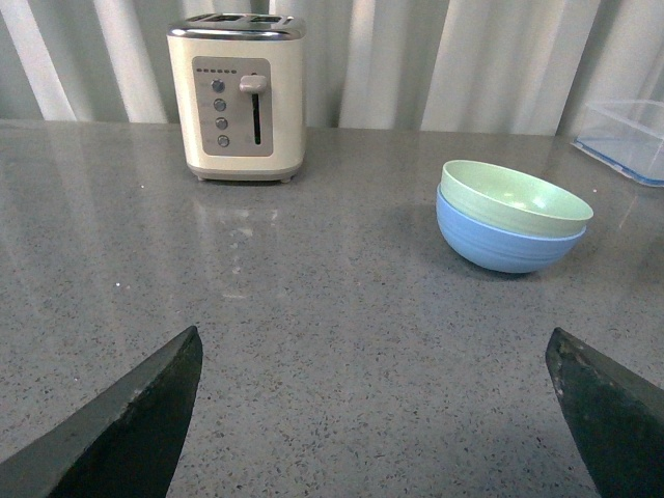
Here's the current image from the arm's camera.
Camera-to-green bowl near (515, 196) range?
[A] 435 mm
[B] 219 mm
[A]
Camera-to-surface at (434, 405) range?
[A] 509 mm
[B] 985 mm
[C] 263 mm
[D] 136 mm
[C]
Camera-to-surface at (509, 442) range?
[A] 242 mm
[B] 417 mm
[A]
Camera-to-surface at (151, 132) range?
[A] 334 mm
[B] 735 mm
[C] 1090 mm
[D] 496 mm
[B]
Camera-to-surface at (106, 417) range?
[A] 141 mm
[B] 33 mm
[C] 69 mm
[C]
Camera-to-surface at (457, 384) range?
[A] 277 mm
[B] 44 mm
[C] 82 mm
[D] 150 mm
[A]
Identify whichever of the surface at (499, 426) and the surface at (429, 253) lies farther from the camera.
[A] the surface at (429, 253)
[B] the surface at (499, 426)
[A]
If you stretched a string from the surface at (106, 417) straight to the green bowl near (515, 196), how long would it be?
[A] 442 mm
[B] 895 mm
[A]
